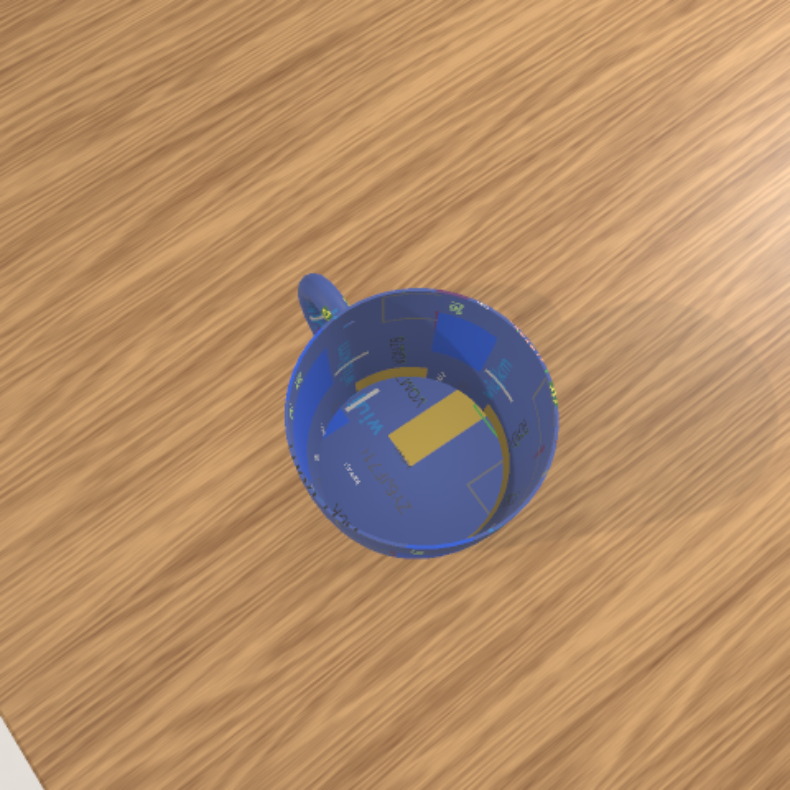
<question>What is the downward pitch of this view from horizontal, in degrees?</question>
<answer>71</answer>
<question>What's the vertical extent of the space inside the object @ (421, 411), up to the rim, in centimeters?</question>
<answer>6.6</answer>
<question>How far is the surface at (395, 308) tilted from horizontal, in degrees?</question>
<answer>87</answer>
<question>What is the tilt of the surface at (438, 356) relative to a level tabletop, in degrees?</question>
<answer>82</answer>
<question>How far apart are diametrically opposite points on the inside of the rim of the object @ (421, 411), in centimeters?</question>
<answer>8.8</answer>
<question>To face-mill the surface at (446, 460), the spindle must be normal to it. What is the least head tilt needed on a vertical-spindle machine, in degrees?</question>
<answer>0</answer>
